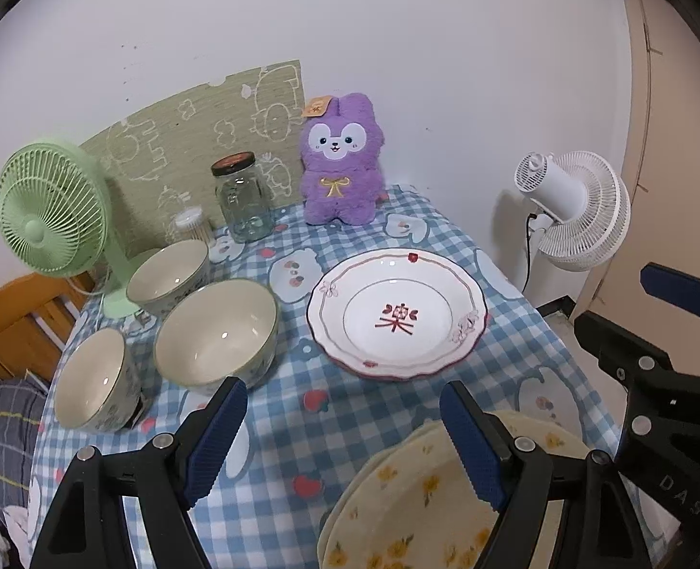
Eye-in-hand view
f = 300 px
- estimated depth of the red character seen at (398, 311): 31.4 cm.
- purple plush toy position in the image: (340, 158)
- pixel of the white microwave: No white microwave in this image.
- the spot at (516, 510) depth from viewpoint: 4.4 cm.
- the spot at (191, 360) distance to camera: 25.6 cm.
